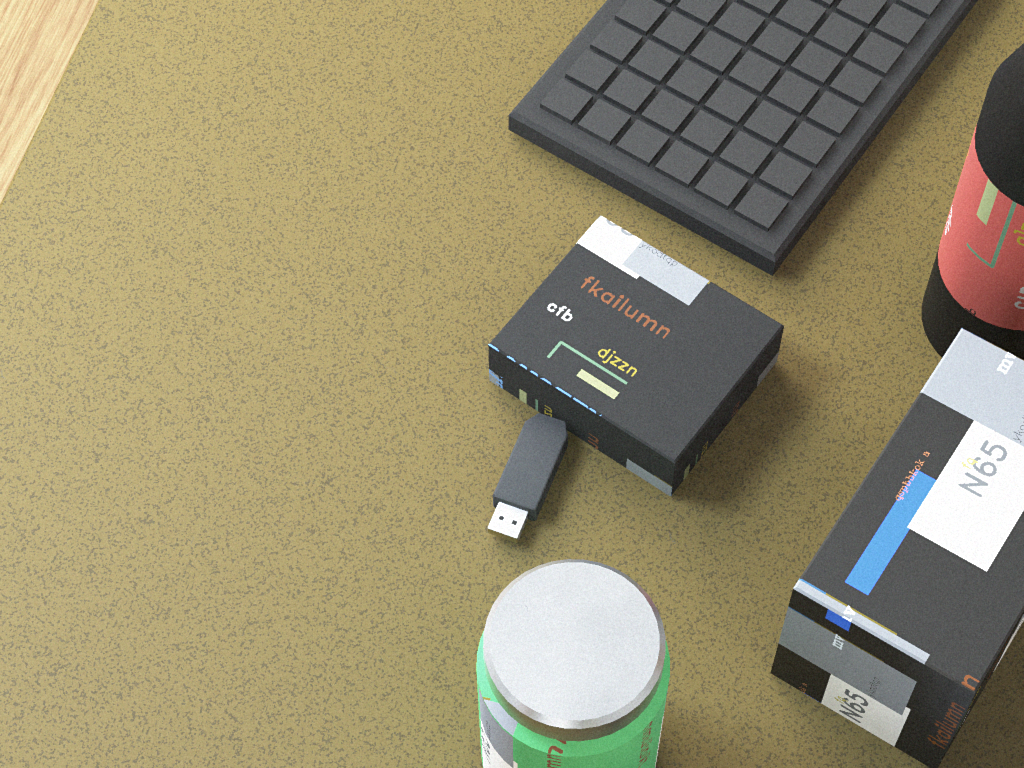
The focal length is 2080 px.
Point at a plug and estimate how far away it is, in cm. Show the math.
Location: (528, 475)
Endpoints: (505, 468), (549, 487)
Apparent size = √((549 − 505)² + (487 − 468)²) = 48 px
Real size ≈ 1.8 cm
Depth = focal length × real size / apparent size = 2080 × 1.8 / 48 = 78.0 cm
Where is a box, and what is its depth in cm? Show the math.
Location: (635, 354)
Endpoints: (537, 289), (733, 415)
Apparent size = √((733 − 537)² + (415 − 289)²) = 233 px
Real size ≈ 9.0 cm
Depth = focal length × real size / apparent size = 2080 × 9.0 / 233 = 80.3 cm
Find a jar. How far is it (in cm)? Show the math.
Location: (572, 671)
Endpoints: (477, 663), (669, 663)
Apparent size = 669 − 477 = 192 px
Real size ≈ 6.2 cm
Depth = focal length × real size / apparent size = 2080 × 6.2 / 192 = 67.2 cm
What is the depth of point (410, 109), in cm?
88.7
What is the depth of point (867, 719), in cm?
73.9
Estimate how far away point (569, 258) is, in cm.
81.5
